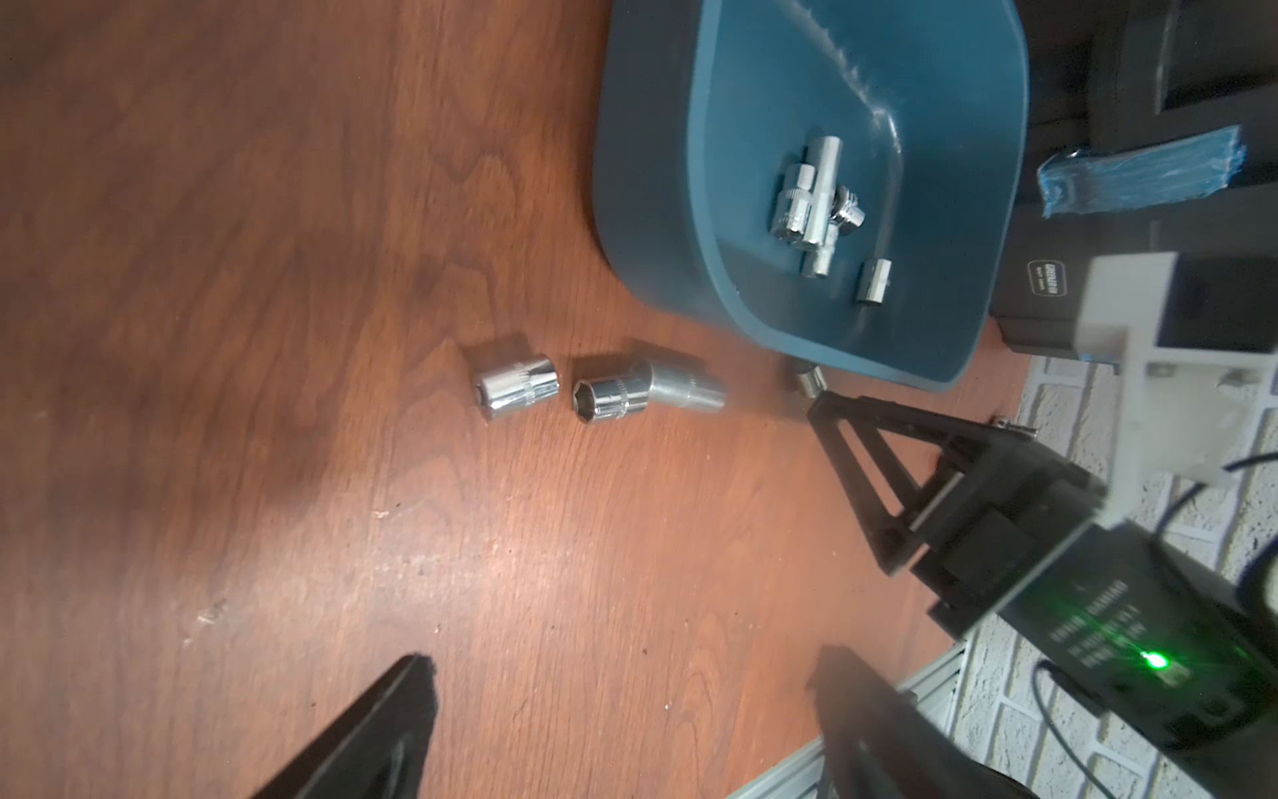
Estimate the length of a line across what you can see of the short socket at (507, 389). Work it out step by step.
Actual size: about 2.7 cm
Endpoints: (477, 400), (556, 373)
Size in the image = sqrt((556 - 477)^2 + (400 - 373)^2) = 83 px
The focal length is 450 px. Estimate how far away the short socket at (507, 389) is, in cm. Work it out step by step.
Distance = focal length * actual size / size in the image = 450 * 2.7 / 83 = 14.6 cm
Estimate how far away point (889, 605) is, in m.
0.44
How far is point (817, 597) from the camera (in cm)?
34.0
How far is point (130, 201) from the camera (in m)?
0.10
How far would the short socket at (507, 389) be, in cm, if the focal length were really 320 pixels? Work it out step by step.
Distance = focal length * actual size / size in the image = 320 * 2.7 / 83 = 10.4 cm
